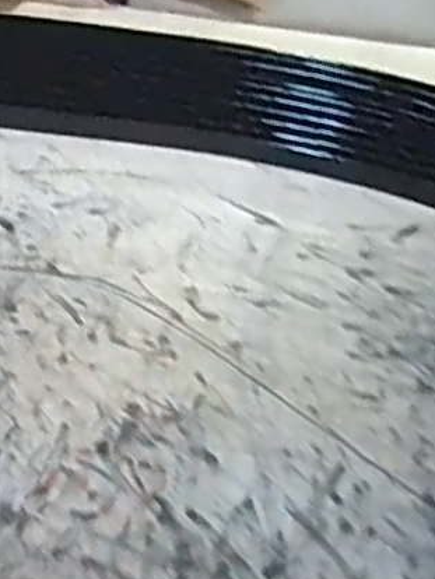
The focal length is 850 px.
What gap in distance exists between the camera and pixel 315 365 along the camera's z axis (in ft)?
2.70

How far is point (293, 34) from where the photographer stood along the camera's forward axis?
1.11 metres

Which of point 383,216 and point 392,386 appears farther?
point 383,216

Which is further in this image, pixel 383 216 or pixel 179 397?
pixel 383 216

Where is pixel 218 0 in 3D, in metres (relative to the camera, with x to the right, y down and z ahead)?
(0.001, -0.381, 1.115)

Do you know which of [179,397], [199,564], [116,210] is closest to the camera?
[199,564]

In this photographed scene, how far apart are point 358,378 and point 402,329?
0.08m

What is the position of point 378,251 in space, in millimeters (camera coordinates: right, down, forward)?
(166, -41, 918)

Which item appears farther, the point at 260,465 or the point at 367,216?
the point at 367,216

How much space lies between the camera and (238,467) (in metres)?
0.75

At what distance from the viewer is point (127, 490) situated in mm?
717

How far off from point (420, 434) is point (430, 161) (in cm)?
35.4

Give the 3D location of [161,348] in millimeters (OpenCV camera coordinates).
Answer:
(-54, 56, 806)

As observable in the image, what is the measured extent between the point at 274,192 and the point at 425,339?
226 mm

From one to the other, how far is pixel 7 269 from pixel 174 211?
0.628 feet

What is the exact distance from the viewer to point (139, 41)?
103.4cm

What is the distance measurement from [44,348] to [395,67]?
0.59m

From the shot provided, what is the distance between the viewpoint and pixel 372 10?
1.19 m

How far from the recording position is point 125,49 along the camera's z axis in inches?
40.27

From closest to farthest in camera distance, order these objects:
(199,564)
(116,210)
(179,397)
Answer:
1. (199,564)
2. (179,397)
3. (116,210)

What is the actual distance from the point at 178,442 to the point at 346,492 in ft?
0.49

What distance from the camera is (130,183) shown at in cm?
92.9

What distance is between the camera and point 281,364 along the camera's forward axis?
0.82 meters
